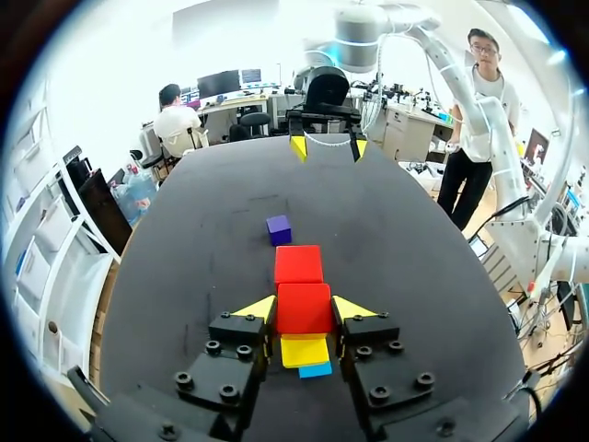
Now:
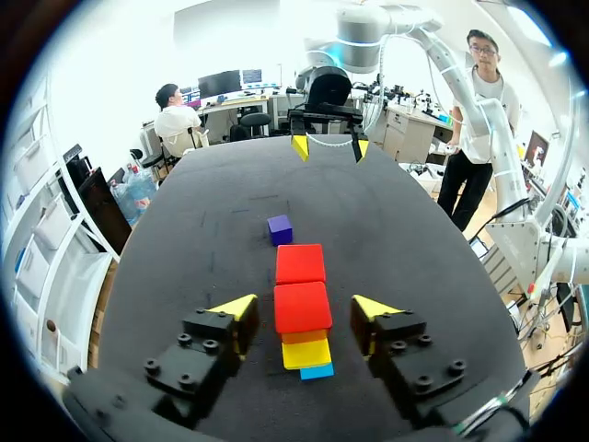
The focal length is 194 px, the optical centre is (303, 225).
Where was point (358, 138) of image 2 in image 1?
[356, 138]
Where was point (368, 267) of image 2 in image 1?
[367, 266]
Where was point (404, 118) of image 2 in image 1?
[404, 116]
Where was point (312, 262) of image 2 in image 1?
[310, 263]
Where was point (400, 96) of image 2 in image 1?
[400, 94]
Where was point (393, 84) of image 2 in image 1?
[392, 83]
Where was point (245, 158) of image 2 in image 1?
[244, 159]
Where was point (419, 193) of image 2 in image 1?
[418, 192]
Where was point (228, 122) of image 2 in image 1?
[228, 121]
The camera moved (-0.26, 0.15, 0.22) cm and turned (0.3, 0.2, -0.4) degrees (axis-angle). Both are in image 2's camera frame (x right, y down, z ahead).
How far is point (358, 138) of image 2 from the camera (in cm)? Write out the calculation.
Match in image 1: (356, 138)
Lens distortion: too large to triangulate
Depth ≈ 29.2 cm
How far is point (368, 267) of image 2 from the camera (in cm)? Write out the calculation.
Match in image 1: (367, 266)
Lens distortion: small
With the camera's turn undone = (367, 266) rotated by (-0.3, -0.2, 0.4) degrees = (366, 267)
Disparity in x = 366 - 368 = -2 px, too small to triangulate
Depth ≈ 25.9 cm
